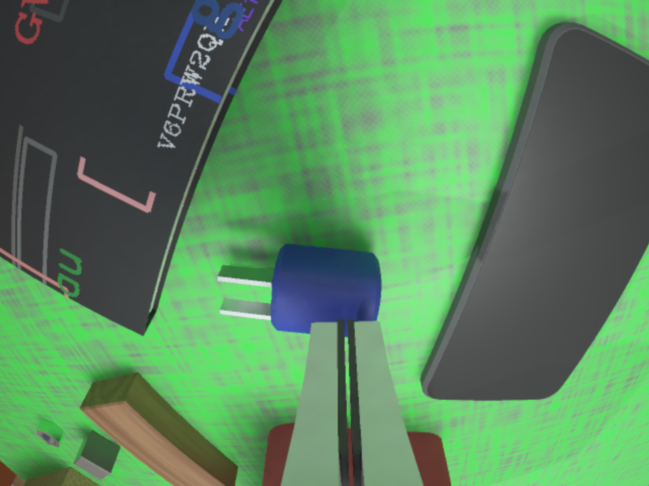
Q1. Which has the larger distance to the camera, the book seen at x=82, y=133 or the nut seen at x=52, y=431?
a: the nut
b: the book
A1. a

Q2. How far is the plug seen at x=309, y=288 from where the picture was taken?
a: 8.7 inches
b: 4.2 inches
A2. b

Q3. What's the distance from my viewpoint to the spot at pixel x=189, y=335?
a: 6.0 inches
b: 0.8 inches
c: 1.5 inches
d: 3.0 inches
A3. a

